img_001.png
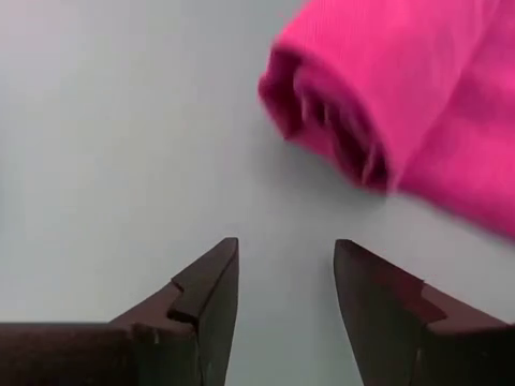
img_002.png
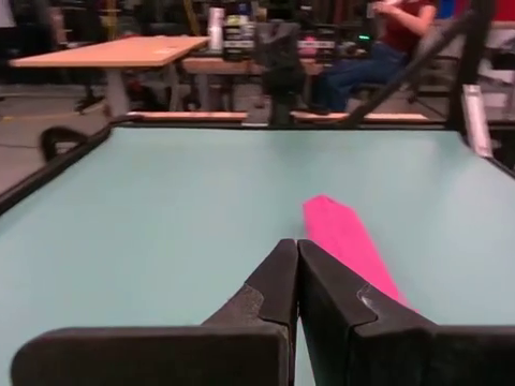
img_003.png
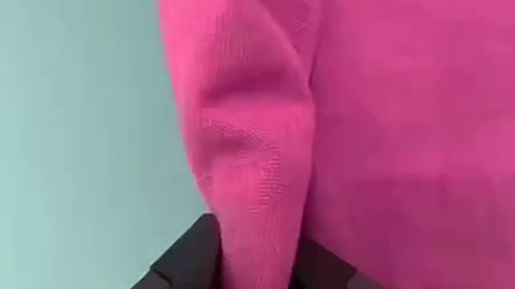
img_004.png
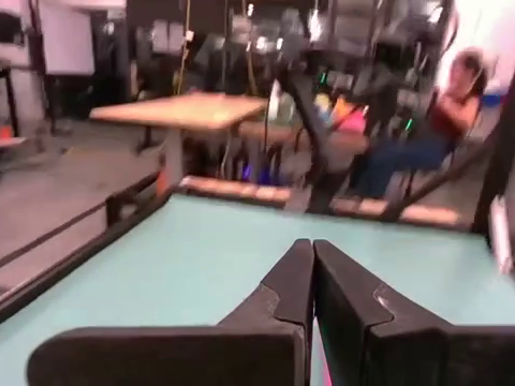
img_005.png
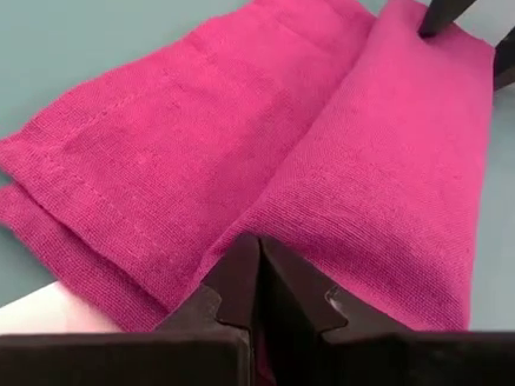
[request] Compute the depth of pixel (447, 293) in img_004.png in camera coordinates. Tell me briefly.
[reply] Looks like 57.3 cm.
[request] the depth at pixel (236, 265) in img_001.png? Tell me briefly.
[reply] 9.3 cm from the camera.
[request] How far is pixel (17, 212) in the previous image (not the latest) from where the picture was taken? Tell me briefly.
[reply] 277.9 cm, roughly.
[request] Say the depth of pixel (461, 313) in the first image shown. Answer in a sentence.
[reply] The depth is 6.1 cm.
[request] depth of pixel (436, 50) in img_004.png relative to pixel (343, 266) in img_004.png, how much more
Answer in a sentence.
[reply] It's 42.9 cm deeper.
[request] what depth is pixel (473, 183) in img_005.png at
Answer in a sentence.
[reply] That's 14.7 cm.
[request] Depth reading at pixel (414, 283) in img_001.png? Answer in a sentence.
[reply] It's 7.4 cm away.
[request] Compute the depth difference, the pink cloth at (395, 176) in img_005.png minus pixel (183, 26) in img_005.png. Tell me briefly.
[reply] About -5.0 cm.
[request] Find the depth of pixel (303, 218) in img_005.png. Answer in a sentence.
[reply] I'd estimate 11.0 cm.
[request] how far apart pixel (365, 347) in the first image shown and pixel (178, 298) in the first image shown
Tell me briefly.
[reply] About 4.6 cm.
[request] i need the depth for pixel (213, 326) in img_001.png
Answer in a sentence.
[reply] Pixel (213, 326) in img_001.png sits about 6.9 cm away.
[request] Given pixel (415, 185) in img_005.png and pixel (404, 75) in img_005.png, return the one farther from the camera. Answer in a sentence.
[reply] Pixel (404, 75) in img_005.png is more distant.
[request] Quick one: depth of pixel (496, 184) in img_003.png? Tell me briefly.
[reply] About 12.0 cm.
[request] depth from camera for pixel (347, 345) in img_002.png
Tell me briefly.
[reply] About 6.0 cm from the camera.
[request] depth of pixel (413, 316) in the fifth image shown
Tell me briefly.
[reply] 11.4 cm.
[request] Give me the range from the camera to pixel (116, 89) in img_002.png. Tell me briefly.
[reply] 214.2 cm.
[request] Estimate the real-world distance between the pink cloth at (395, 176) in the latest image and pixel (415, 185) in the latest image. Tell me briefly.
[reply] Best guess: 0.8 cm.
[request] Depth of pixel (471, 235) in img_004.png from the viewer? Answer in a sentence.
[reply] It's roughly 78.4 cm from the lens.
